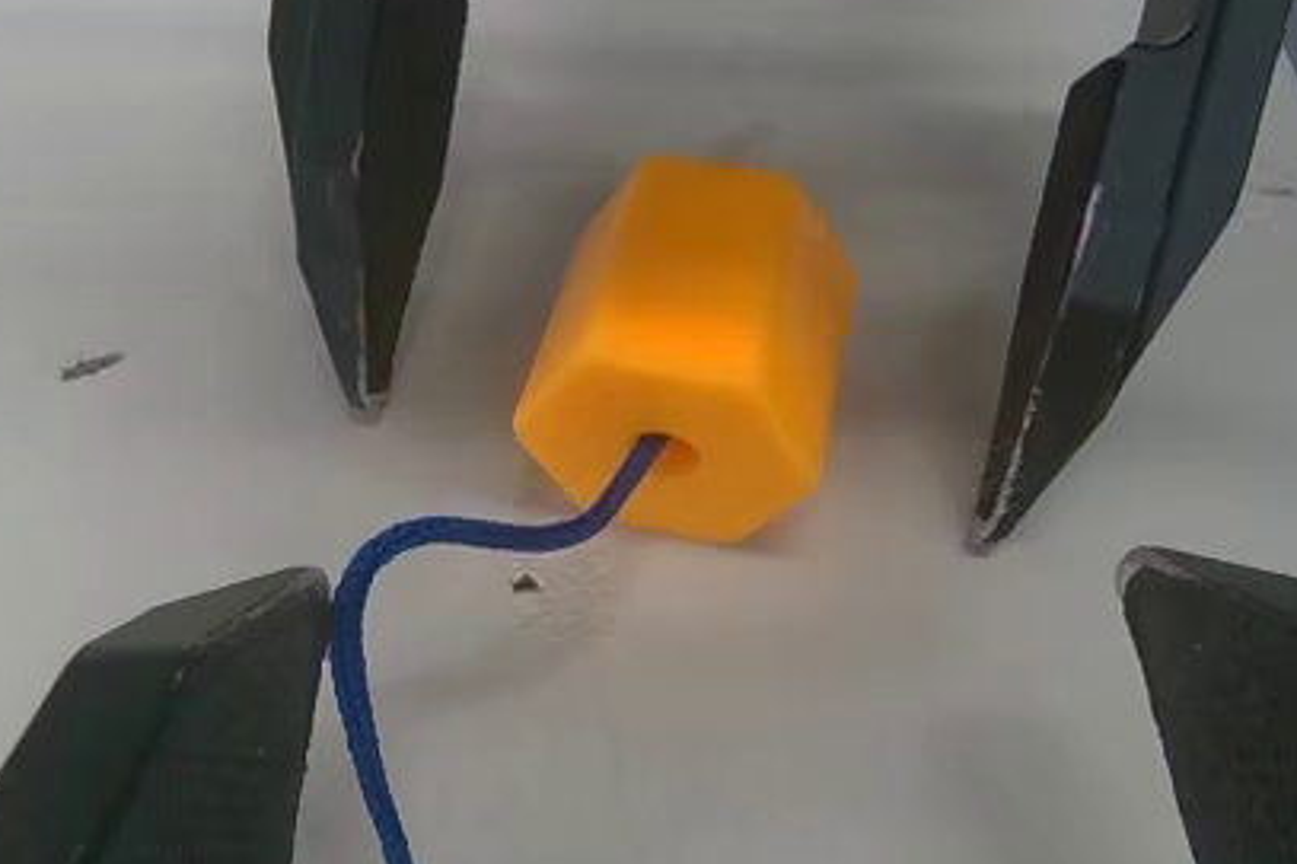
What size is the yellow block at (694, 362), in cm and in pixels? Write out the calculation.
Real size ≈ 3.9 cm
Opposite edges: (642, 523), (759, 169)
Size in the image = √((759 − 642)² + (523 − 169)²) = 373 px
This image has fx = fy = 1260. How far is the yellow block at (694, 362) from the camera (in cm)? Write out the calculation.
Depth = focal length × real size ÷ size in the image = 1260 × 3.9 ÷ 373 = 13.2 cm
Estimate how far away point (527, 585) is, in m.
0.134
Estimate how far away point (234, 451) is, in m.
0.144
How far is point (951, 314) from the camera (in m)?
0.157
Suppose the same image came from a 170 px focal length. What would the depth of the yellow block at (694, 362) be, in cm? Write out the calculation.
Depth = focal length × real size ÷ size in the image = 170 × 3.9 ÷ 373 = 1.8 cm
